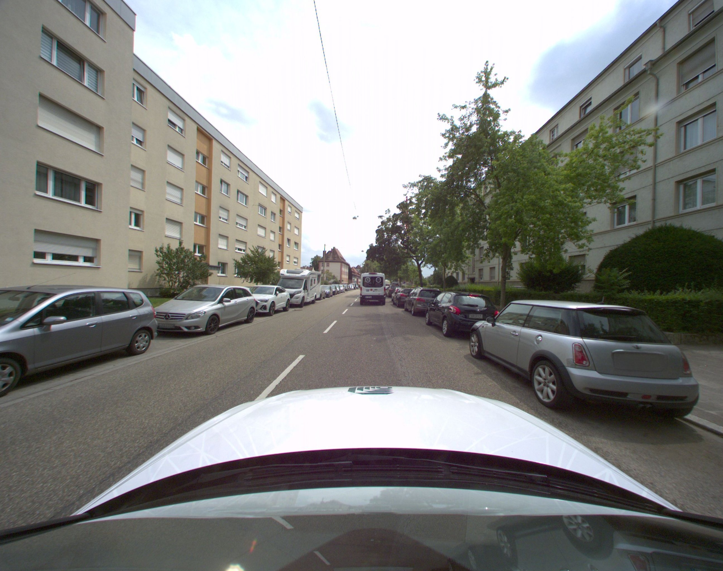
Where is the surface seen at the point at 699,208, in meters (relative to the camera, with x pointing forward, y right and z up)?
(12.71, 15.63, 3.48)

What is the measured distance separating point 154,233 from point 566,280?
27530 mm

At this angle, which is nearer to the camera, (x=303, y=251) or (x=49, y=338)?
(x=49, y=338)

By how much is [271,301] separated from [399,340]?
8.43 m

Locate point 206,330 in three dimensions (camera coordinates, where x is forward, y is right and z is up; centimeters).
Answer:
(853, -503, -144)

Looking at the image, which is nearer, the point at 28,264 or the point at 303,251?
the point at 28,264

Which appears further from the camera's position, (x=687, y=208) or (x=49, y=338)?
(x=687, y=208)

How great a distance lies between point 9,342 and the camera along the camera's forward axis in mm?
3848

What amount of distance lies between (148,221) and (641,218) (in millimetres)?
31252

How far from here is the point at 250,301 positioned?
11.2 m

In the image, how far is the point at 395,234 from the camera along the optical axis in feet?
137

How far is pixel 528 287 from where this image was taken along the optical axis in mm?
17867

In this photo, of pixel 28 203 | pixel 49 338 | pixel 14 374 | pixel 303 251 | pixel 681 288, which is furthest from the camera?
pixel 303 251

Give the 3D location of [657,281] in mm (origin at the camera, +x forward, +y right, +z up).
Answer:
(9010, 9679, 85)

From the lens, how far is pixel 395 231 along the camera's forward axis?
36.1 metres

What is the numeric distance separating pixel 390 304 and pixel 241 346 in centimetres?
1589

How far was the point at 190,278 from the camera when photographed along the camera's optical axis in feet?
65.6

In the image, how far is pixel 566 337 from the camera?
3522 mm

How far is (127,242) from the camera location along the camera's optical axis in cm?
1488

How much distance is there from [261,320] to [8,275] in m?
9.24

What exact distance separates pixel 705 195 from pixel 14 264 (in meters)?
30.2

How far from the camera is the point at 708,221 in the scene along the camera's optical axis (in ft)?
40.8

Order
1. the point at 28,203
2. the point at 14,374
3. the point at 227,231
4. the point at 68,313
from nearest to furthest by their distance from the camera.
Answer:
the point at 14,374 < the point at 68,313 < the point at 28,203 < the point at 227,231
